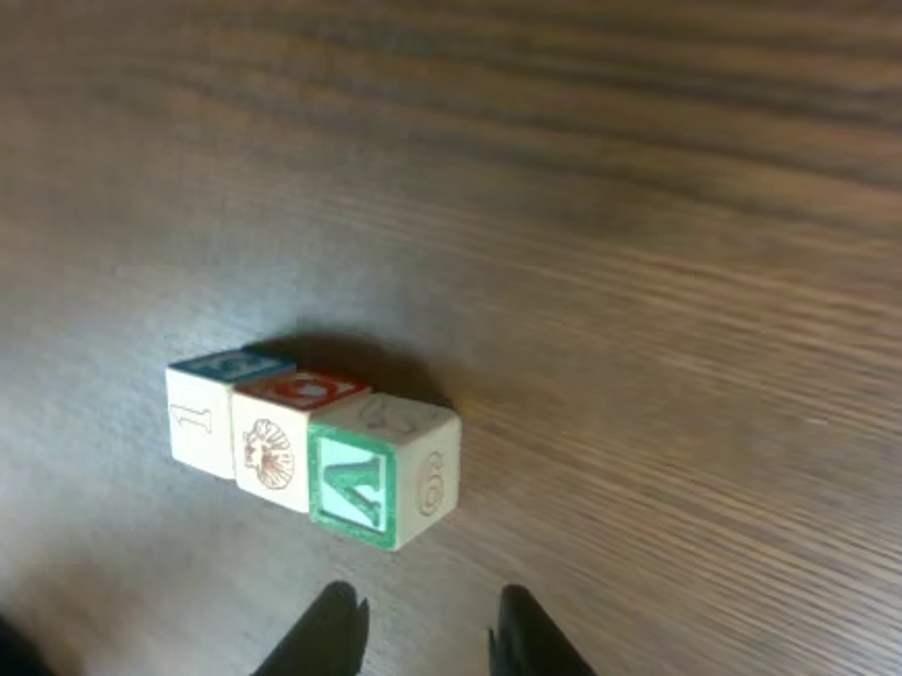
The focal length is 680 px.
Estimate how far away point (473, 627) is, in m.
0.200
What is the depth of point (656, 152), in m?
0.144
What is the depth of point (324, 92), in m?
0.190
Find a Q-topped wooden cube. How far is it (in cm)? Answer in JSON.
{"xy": [384, 442], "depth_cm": 16.4}
